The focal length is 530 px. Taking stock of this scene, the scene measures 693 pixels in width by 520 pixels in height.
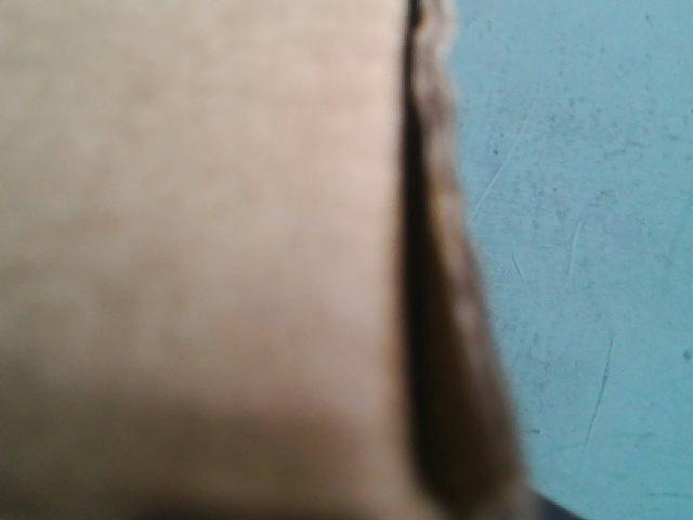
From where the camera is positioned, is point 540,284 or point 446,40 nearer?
point 540,284

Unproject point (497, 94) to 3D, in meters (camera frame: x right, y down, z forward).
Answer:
(0.074, -0.068, 0.261)

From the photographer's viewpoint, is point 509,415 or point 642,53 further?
point 642,53

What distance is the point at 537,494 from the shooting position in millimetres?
207

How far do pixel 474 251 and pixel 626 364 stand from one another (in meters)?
0.076

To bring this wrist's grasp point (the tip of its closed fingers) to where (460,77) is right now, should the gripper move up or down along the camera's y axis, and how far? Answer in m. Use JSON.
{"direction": "up", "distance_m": 0.109}

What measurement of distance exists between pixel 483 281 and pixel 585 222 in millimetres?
55

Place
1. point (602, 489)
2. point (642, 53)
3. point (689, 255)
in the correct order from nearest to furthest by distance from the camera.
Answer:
point (602, 489) < point (689, 255) < point (642, 53)

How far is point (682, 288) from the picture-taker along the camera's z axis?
23.5 cm

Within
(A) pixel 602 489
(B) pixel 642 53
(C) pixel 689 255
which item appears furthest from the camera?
(B) pixel 642 53

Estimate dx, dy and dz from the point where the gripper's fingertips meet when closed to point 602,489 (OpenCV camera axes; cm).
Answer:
(9.8, 6.6, 8.6)

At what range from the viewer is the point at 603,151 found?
0.254 metres

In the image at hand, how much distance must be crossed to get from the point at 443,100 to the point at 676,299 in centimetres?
13.6

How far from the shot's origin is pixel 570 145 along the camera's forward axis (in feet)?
0.834

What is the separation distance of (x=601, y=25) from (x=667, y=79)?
43mm

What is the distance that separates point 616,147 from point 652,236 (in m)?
0.045

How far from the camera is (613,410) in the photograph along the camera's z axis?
0.218 m

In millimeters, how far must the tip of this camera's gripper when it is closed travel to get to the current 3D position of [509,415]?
120

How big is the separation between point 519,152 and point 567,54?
6.2 cm

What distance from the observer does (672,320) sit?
0.757ft

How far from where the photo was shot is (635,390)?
22.1 cm

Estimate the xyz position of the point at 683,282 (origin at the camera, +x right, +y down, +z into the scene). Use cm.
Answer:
(14.8, 2.1, 23.6)

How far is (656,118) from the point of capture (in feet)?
0.854

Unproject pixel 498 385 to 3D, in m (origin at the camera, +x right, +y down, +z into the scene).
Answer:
(0.063, 0.061, 0.219)

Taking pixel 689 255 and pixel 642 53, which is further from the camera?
pixel 642 53

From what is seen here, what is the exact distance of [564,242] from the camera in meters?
0.239
